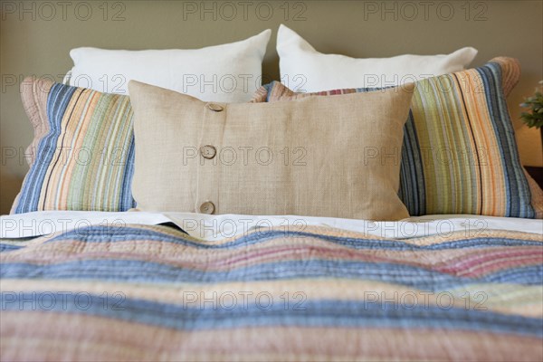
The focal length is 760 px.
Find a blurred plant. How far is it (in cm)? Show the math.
Pixel: (534, 109)
Edges: (530, 127), (539, 81)
Apparent size = √((539 − 530)² + (127 − 81)²) = 47 px
Physical size ≈ 13.6 cm
Distance from the camera = focal length × physical size / apparent size = 760 × 13.6 / 47 = 219.9 cm
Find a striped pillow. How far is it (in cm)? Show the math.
Pixel: (456, 144)
Edges: (269, 84), (527, 182)
Apparent size = √((527 − 269)² + (182 − 84)²) = 276 px
Physical size ≈ 70.3 cm
Distance from the camera = focal length × physical size / apparent size = 760 × 70.3 / 276 = 193.6 cm
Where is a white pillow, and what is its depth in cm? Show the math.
Pixel: (176, 69)
Edges: (69, 72), (261, 69)
Apparent size = √((261 − 69)² + (72 − 69)²) = 192 px
Physical size ≈ 56.3 cm
Distance from the camera = focal length × physical size / apparent size = 760 × 56.3 / 192 = 222.9 cm
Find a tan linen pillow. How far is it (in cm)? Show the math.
Pixel: (270, 154)
Edges: (137, 151), (400, 157)
Apparent size = √((400 − 137)² + (157 − 151)²) = 263 px
Physical size ≈ 61.3 cm
Distance from the camera = focal length × physical size / apparent size = 760 × 61.3 / 263 = 177.1 cm
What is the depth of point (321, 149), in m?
1.756
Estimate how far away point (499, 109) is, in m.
2.000
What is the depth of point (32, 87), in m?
2.082
